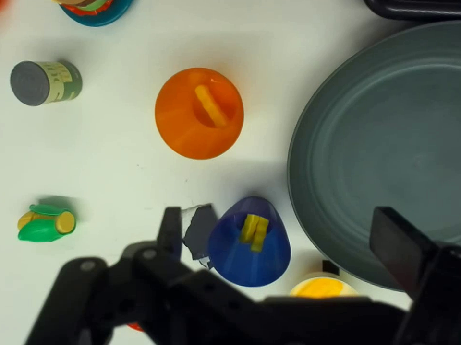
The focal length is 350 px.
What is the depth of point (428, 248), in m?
0.124
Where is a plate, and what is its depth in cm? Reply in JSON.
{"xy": [416, 154], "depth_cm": 34.5}
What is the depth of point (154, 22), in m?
0.365
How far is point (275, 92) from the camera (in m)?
0.360
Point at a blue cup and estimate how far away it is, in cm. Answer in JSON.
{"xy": [250, 265], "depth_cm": 36.1}
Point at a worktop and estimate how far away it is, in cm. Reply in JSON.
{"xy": [113, 158], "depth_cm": 42.1}
